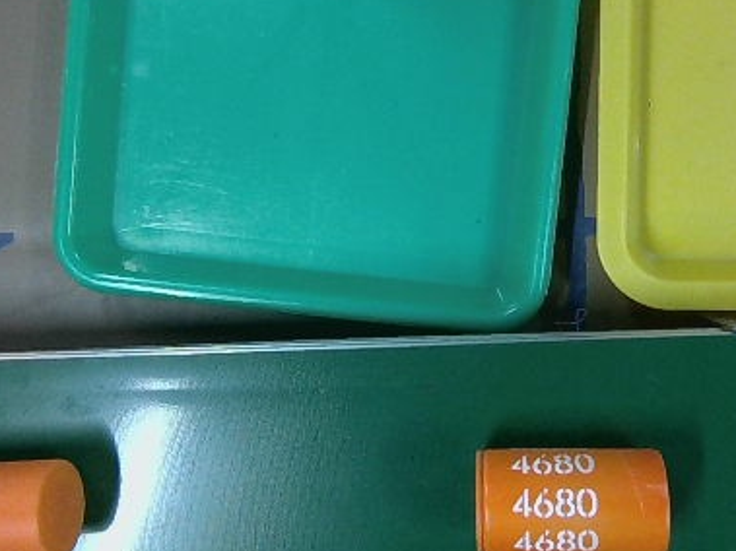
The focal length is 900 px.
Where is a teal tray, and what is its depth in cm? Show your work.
Pixel: (325, 12)
Edge pixels: (71, 38), (569, 77)
Span in the image = √((569 - 71)² + (77 - 38)²) = 500 px
True span ≈ 24.9 cm
Depth = focal length · true span / span in the image = 900 · 24.9 / 500 = 44.8 cm
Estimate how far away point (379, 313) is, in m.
0.455
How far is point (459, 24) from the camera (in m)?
0.465
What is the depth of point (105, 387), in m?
0.418
